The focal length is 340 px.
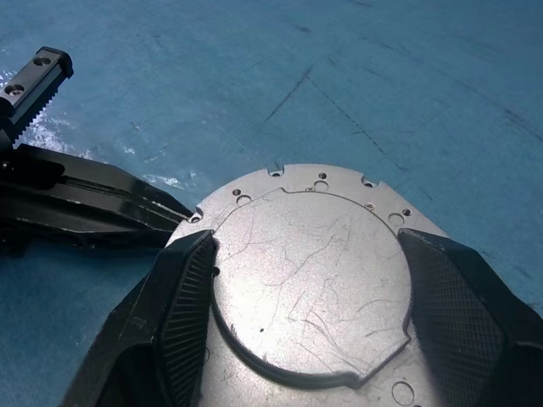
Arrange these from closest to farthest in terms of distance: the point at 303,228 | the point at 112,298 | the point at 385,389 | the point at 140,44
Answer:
the point at 385,389 < the point at 303,228 < the point at 112,298 < the point at 140,44

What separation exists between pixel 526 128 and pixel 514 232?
0.079 meters

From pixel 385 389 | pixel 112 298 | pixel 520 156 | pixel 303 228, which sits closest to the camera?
pixel 385 389

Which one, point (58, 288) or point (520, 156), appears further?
point (520, 156)

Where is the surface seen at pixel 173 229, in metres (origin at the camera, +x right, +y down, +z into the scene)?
(-0.035, 0.009, 0.126)

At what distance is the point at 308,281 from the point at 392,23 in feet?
0.795

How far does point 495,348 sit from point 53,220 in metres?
0.135

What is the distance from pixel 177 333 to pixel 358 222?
61 mm

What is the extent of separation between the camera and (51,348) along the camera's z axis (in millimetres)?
123

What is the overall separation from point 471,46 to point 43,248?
295 millimetres

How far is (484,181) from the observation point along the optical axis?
17.0cm

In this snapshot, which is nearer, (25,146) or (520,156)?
(25,146)

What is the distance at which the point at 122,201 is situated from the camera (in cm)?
12.5

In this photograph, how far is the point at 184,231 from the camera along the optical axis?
108 millimetres

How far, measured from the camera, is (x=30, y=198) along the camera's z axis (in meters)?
0.124

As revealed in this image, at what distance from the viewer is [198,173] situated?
0.554 ft

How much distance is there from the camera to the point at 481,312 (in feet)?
0.211

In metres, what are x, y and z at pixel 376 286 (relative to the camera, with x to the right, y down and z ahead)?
(0.030, 0.022, 0.090)

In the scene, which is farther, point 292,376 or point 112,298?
point 112,298

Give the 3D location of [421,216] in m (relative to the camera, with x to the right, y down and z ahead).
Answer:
(0.051, 0.003, 0.109)

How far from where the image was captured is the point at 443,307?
77 millimetres

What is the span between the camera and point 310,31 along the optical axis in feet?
0.796

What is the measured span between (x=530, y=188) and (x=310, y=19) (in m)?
0.187
